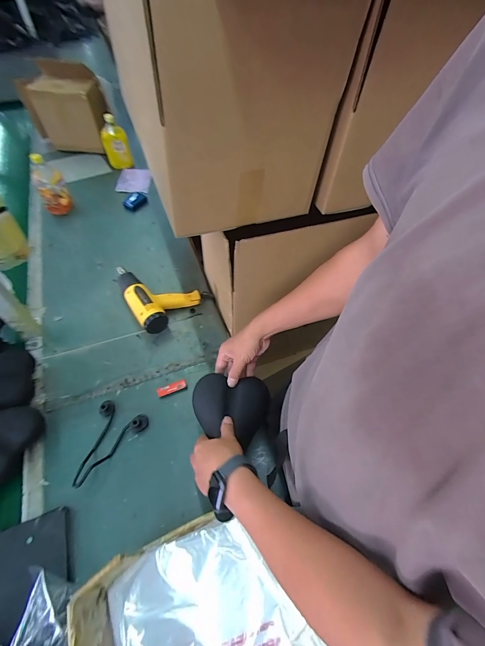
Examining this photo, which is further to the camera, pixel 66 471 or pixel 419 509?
pixel 66 471

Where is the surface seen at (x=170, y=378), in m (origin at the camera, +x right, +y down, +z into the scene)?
(-0.190, 0.146, 0.785)

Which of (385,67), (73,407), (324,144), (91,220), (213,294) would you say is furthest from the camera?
(91,220)

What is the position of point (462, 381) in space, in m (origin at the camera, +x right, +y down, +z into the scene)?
(0.128, 0.034, 0.174)

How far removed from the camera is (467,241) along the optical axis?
18.0 cm

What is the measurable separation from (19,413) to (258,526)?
631 millimetres

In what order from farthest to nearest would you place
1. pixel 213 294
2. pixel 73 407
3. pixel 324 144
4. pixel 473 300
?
pixel 213 294 → pixel 73 407 → pixel 324 144 → pixel 473 300

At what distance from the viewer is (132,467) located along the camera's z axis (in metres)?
0.671

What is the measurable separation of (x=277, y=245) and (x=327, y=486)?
468 mm

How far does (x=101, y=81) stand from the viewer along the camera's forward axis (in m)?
1.316

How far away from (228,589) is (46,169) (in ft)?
4.415

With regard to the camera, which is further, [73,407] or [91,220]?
[91,220]

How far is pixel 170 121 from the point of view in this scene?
1.397 feet

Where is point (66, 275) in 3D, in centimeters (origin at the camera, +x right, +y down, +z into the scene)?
(-56.4, -15.2, 95.9)

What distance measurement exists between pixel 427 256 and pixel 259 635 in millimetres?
614

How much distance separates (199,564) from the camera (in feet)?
1.705

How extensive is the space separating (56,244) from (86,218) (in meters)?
0.182

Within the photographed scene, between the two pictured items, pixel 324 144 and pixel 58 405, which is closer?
pixel 324 144

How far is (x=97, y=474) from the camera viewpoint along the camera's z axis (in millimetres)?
651

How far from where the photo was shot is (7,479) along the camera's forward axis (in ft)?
2.053

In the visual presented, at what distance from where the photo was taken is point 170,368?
80.6 cm

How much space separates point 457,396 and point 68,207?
1377 millimetres

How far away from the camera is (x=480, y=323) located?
168 millimetres
